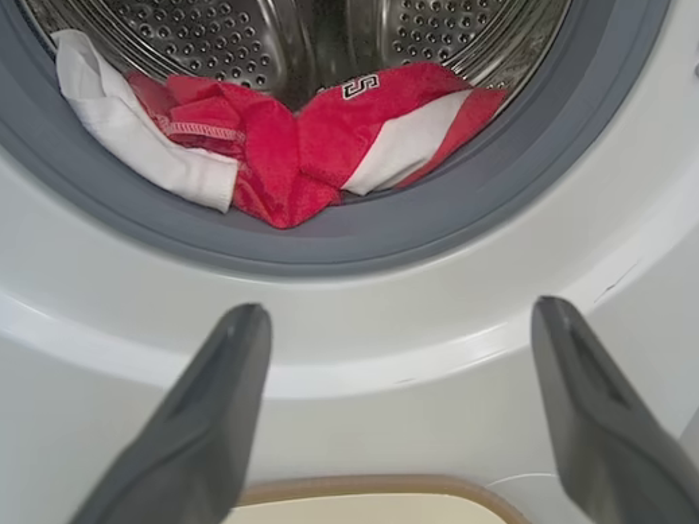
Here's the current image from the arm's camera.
Query: How far is the point at (237, 268) from where the picture was taken?
Result: 0.376m
Query: How far away does the point at (696, 301) sit from the point where this was shot?
Result: 0.355m
Query: what is distance of the point at (282, 519) to the camera
Result: 0.457m
Query: How far off is the point at (431, 127) from whoever took this picture?
Result: 0.375m
Query: Depth of the point at (692, 39) from the viewer?
Result: 0.289m
Query: Are the camera and the point at (50, 317) separated by more than 0.7m? Reply YES or NO.
Result: NO
Query: I want to know how far the point at (97, 158) is from the camera.
Result: 0.338m
Query: Compute the norm of the vector from the point at (692, 39) to the point at (97, 158).
Result: 0.295m
